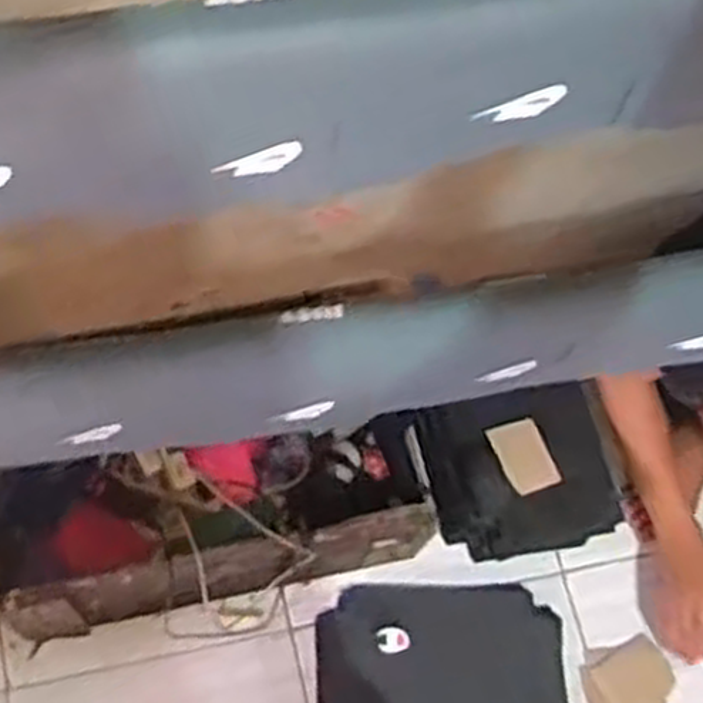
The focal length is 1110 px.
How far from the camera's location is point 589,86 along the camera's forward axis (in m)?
0.683

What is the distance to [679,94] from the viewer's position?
2.306 ft

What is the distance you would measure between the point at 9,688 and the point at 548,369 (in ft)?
2.746

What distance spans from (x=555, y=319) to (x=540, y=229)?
0.380 metres

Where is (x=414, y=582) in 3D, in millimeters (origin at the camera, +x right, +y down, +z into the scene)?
(82, 301, 1450)

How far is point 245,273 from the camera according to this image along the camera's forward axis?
1289 mm

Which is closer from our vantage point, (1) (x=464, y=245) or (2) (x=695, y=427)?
(1) (x=464, y=245)

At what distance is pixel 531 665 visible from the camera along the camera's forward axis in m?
1.453

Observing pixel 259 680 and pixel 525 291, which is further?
pixel 259 680

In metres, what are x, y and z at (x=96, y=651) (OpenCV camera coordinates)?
(-0.327, 0.385, 1.391)

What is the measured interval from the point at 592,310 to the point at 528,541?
569mm

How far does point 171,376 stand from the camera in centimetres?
130.8

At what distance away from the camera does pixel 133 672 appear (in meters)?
1.395

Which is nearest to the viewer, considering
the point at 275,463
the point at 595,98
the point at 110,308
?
the point at 595,98

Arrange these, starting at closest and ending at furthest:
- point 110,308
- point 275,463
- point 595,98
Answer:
point 595,98 → point 110,308 → point 275,463

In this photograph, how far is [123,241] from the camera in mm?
1239

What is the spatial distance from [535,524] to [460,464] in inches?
4.62

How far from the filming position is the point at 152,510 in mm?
1359

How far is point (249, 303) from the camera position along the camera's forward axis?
51.09 inches

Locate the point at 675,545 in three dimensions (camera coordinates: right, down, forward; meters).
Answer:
(0.400, 0.243, 1.425)

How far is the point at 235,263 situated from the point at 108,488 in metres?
0.322

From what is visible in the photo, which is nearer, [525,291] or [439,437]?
[525,291]

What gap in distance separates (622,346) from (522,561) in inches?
24.68
